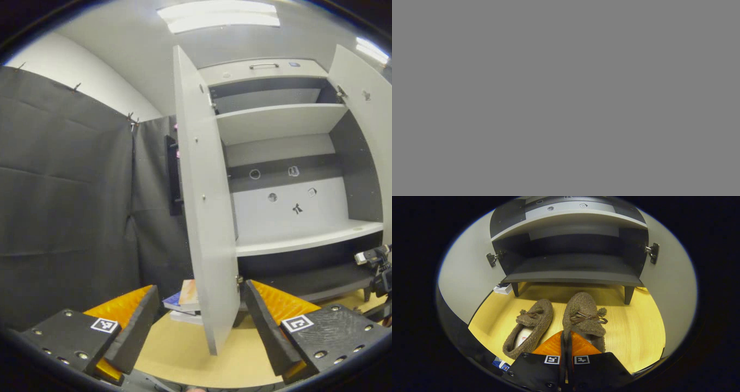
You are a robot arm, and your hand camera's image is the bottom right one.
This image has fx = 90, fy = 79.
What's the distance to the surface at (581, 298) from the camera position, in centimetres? 19.3
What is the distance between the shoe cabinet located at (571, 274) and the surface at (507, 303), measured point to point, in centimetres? 32.5
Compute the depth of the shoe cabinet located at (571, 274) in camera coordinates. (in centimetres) 22.8
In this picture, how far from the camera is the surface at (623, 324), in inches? 8.5
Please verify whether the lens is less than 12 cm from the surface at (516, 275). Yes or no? no
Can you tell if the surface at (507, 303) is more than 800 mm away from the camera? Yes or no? no
